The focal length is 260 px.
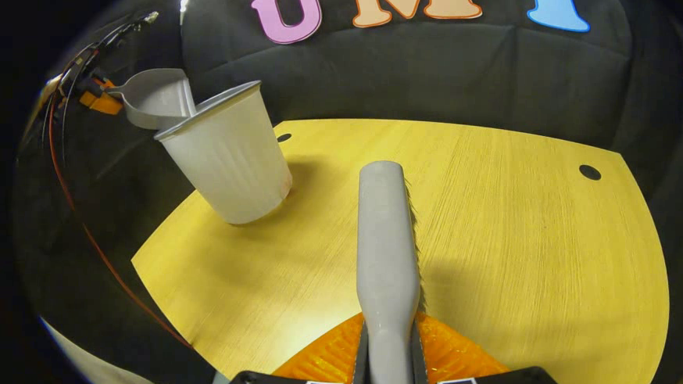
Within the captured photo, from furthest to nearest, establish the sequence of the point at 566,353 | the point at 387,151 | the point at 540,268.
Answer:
the point at 387,151 > the point at 540,268 > the point at 566,353

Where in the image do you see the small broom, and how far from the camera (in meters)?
(387, 252), 0.117 meters

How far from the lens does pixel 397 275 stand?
107mm

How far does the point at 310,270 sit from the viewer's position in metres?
0.32

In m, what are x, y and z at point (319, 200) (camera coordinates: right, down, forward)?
(-0.037, 0.015, 0.429)

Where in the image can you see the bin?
(227, 153)

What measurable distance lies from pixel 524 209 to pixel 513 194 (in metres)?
0.04

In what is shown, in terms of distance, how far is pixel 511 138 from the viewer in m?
0.45

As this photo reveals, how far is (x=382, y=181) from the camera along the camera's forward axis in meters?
0.15

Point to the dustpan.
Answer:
[157, 98]

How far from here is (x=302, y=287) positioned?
29.6 cm

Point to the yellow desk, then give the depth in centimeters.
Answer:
[529,252], 24.4 centimeters

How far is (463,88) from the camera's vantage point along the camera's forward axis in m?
0.46

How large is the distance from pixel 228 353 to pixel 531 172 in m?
0.56

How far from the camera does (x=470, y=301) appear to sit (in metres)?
0.22

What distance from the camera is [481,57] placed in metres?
0.38

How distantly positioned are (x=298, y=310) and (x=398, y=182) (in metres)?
0.22

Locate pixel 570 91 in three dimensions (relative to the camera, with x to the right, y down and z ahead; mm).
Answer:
(422, -254, 313)

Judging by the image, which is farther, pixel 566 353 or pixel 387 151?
pixel 387 151

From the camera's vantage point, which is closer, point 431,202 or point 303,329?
point 303,329

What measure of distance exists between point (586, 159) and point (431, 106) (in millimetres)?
367
